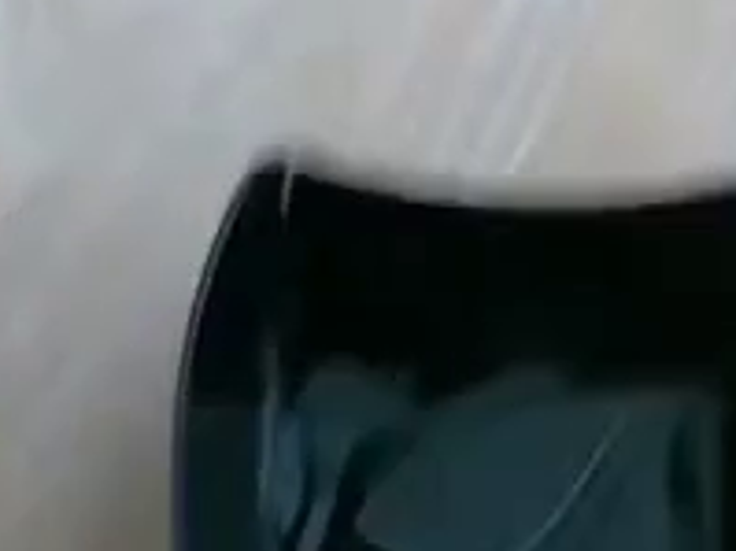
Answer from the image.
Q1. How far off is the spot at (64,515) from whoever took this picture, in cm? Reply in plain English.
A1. Maybe 12.5 centimetres.

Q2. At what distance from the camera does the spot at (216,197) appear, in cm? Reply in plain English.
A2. The spot at (216,197) sits about 13.9 centimetres away.

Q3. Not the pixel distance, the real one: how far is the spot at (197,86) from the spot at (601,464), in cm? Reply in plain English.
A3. Around 6.1 centimetres.

